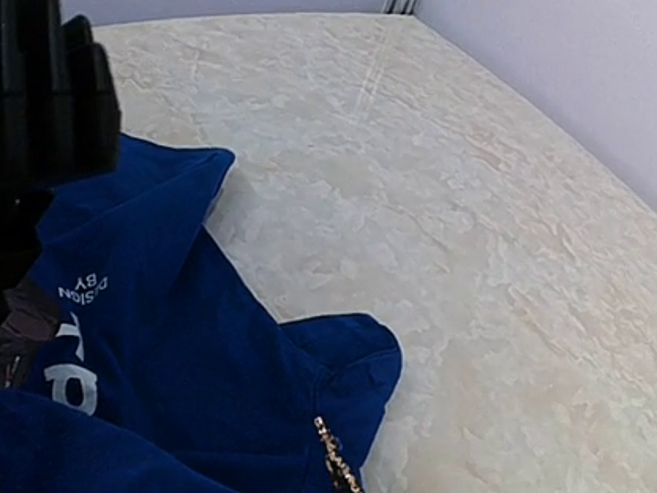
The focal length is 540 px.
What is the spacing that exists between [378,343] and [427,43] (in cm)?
55.1

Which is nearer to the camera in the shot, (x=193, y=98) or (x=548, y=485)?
(x=548, y=485)

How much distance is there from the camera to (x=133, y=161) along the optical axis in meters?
0.370

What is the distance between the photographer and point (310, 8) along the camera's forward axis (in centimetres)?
73.8

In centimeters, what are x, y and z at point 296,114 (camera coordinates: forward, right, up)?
(48.1, -3.0, 12.0)

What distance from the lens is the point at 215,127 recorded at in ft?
1.426

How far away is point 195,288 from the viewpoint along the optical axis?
307mm

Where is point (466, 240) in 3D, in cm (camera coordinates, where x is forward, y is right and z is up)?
(41.8, 11.0, 0.5)

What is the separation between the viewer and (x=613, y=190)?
1.867 ft

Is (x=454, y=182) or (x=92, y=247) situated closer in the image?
(x=92, y=247)

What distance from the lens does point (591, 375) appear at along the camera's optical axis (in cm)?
35.0

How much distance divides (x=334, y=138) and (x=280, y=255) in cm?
15.7

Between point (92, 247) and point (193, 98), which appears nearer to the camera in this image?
point (92, 247)

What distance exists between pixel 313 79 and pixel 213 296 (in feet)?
1.019

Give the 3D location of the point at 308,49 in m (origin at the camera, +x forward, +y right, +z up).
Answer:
(0.592, -0.024, 0.226)

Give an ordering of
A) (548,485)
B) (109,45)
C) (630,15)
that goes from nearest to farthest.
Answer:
(548,485) < (109,45) < (630,15)

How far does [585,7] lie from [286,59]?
1.263ft

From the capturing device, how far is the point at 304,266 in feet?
1.153

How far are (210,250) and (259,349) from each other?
0.252ft

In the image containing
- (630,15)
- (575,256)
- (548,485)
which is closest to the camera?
(548,485)

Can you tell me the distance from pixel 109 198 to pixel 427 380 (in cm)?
23.5

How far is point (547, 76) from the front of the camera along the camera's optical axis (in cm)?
66.0

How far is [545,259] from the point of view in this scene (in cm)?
42.9
